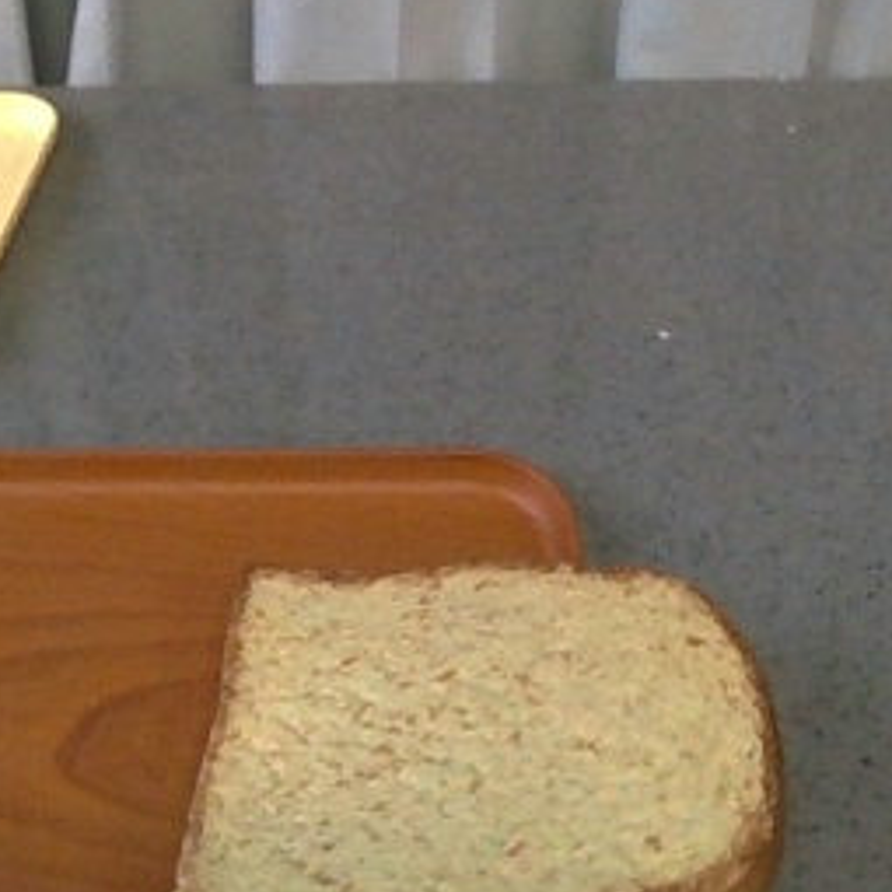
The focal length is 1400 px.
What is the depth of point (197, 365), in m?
0.518
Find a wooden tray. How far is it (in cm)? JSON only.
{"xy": [71, 582], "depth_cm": 42.7}
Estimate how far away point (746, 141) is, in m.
0.659
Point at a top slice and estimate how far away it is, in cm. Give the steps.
Position in the image: (477, 767)
Endpoints: (201, 777), (779, 768)
Span in the image = √((779 - 201)² + (777 - 768)²) = 578 px
Real span ≈ 14.1 cm
Depth = focal length × real span / span in the image = 1400 × 14.1 / 578 = 34.2 cm
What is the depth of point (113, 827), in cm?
35.8
